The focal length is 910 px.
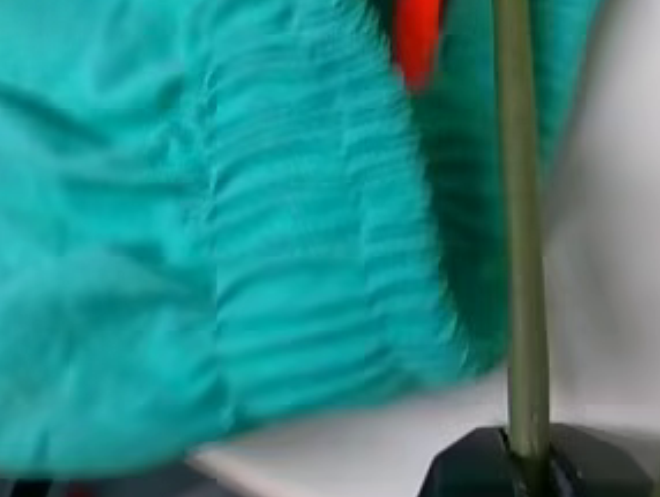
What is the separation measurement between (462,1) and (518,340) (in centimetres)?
4.6

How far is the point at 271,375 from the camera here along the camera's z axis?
0.097 metres

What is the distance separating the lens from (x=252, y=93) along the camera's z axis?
0.106 m

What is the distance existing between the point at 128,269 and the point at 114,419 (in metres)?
0.017

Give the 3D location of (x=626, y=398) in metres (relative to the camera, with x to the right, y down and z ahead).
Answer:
(0.033, 0.016, 0.097)

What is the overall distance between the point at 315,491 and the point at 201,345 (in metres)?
0.025

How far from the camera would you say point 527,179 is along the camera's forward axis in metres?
0.095

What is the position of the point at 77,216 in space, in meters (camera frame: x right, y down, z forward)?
(-0.027, -0.003, 0.105)

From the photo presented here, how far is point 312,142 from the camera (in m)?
0.104

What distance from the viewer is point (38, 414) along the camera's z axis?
0.347 feet

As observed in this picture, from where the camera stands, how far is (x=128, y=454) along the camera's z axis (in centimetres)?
10.4

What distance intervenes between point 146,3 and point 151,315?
3.4cm

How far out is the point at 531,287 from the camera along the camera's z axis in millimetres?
85

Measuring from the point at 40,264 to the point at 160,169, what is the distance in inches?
0.85

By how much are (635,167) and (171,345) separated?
0.056 metres

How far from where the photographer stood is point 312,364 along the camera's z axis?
96 mm

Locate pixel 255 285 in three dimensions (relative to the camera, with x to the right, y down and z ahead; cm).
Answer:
(-0.8, 0.4, 9.7)

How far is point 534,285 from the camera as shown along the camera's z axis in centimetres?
8.5
